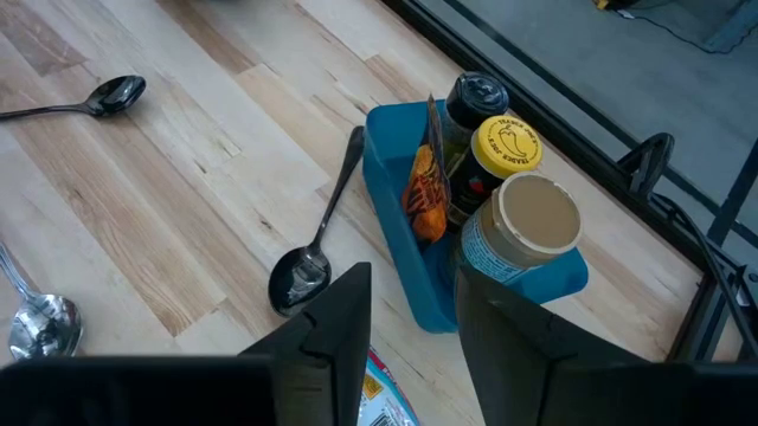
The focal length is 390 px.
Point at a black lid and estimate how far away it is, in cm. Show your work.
Position in the image: (477, 98)
Edges: (449, 112), (501, 83)
Size in the image = √((501 − 449)² + (112 − 83)²) = 60 px
Physical size ≈ 4.8 cm
Depth = focal length × physical size / size in the image = 390 × 4.8 / 60 = 31.2 cm
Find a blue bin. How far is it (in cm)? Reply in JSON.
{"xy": [396, 122], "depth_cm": 33.4}
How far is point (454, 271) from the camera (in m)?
0.303
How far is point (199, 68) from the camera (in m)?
0.378
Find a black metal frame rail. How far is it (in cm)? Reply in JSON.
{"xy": [699, 336], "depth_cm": 34.4}
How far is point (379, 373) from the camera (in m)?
0.259
